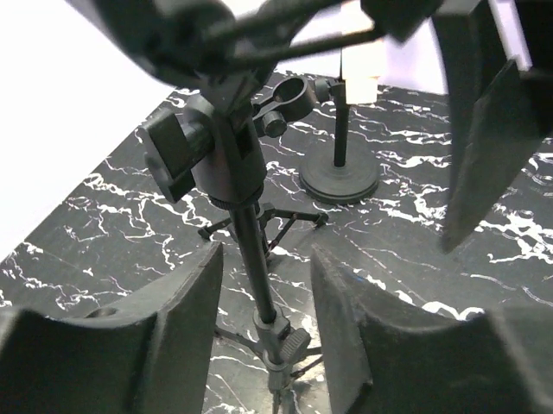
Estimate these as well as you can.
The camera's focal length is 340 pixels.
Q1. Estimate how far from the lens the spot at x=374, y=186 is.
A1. 458 mm.

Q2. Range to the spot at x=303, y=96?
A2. 243 mm.

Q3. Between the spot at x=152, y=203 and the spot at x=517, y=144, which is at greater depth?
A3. The spot at x=152, y=203.

